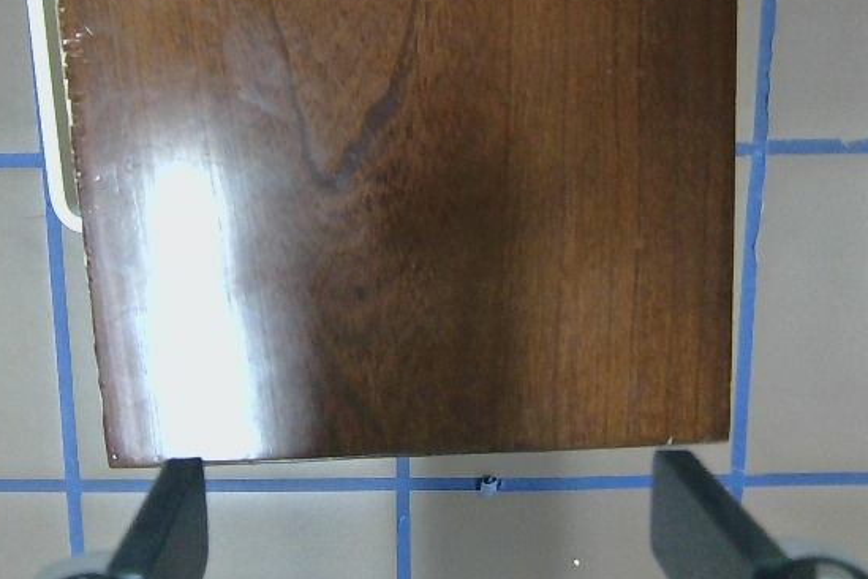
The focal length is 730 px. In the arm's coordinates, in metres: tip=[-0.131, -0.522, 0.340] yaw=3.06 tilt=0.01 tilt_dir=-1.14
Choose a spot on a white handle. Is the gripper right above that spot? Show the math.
White handle: at (54, 113)
Where the gripper would land: (401, 314)
Gap right in the picture ≈ -0.218 m
Gap up in the picture ≈ 0.091 m
Picture right, in the arm's axes = (cos(yaw), sin(yaw)) = (cos(3.06), sin(3.06)) = (-0.997, 0.082)
Picture up, in the arm's axes = (-sin(yaw), cos(yaw)) = (-0.082, -0.997)
Move = gap right × picture right + gap up × picture up = -0.218 × (-0.997, 0.082) + 0.091 × (-0.082, -0.997) = (0.210, -0.109) m
Target = tip + move = (-0.131, -0.522) + (0.210, -0.109) = (0.079, -0.631) m
Distance to move = √(0.210² + (-0.109)²) = 0.237 m
Lined up (within 0.02 m)? 0.237 ≥ 0.02, so no
